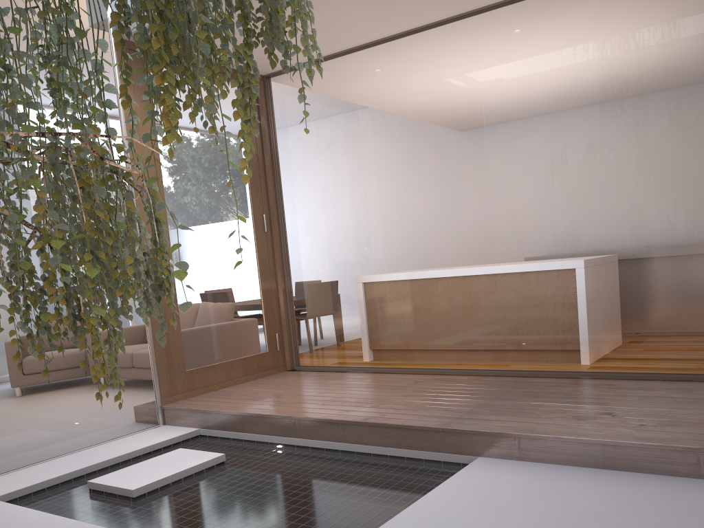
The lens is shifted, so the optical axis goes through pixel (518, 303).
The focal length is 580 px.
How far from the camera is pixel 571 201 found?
12.1 feet

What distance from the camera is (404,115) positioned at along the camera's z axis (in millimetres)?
4178

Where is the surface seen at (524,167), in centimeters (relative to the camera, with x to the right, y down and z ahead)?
(5, -89, 380)

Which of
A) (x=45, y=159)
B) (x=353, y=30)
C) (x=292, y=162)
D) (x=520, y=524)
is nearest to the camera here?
(x=45, y=159)

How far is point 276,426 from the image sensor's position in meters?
3.49

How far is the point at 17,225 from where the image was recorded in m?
1.19

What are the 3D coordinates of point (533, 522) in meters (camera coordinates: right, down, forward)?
(0.08, 0.80, 2.11)

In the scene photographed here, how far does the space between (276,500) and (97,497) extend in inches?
39.9

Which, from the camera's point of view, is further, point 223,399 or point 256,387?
point 256,387

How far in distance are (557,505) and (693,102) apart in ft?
7.66

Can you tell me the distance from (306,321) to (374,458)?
214 centimetres

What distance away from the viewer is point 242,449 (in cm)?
345

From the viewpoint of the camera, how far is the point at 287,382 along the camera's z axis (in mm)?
4425

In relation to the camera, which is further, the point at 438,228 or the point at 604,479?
the point at 438,228

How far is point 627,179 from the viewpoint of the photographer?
3501 millimetres

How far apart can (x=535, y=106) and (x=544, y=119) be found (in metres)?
0.10

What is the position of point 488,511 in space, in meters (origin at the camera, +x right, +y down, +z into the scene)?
(-0.09, 0.81, 2.24)

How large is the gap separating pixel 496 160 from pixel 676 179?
121cm

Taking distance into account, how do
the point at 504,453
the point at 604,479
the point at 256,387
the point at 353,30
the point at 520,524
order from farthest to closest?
the point at 256,387
the point at 353,30
the point at 504,453
the point at 604,479
the point at 520,524

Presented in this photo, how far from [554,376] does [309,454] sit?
1616mm

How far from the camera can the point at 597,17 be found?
11.4 feet

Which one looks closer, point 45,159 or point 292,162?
point 45,159

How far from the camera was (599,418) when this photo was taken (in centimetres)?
284
